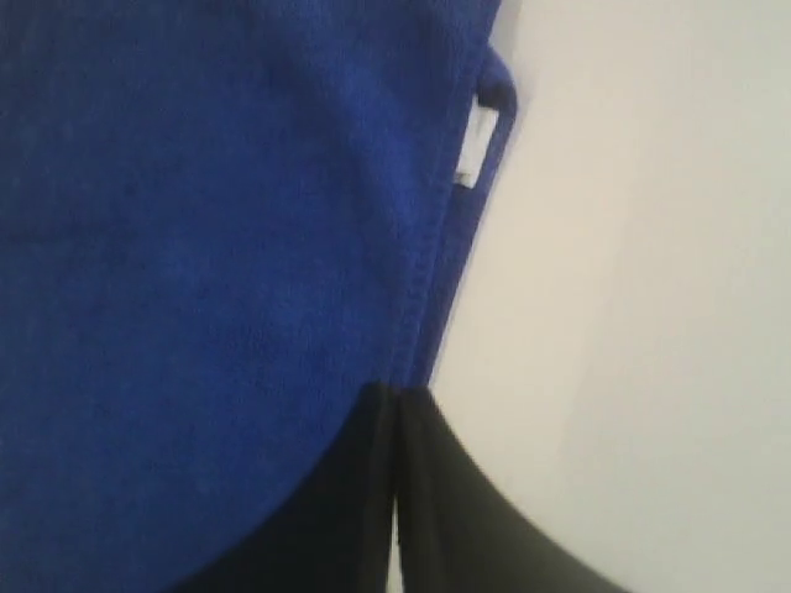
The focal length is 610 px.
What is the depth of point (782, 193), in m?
0.18
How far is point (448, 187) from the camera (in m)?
0.19
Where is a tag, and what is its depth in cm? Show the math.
Location: (469, 147)
Opposite edges: (466, 185), (485, 107)
Apparent span = √((485 - 466)² + (185 - 107)²) = 80 px
Physical span ≈ 2.5 cm
Distance = focal length · physical span / apparent span = 610 · 2.5 / 80 = 19.1 cm
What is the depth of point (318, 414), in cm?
18.8
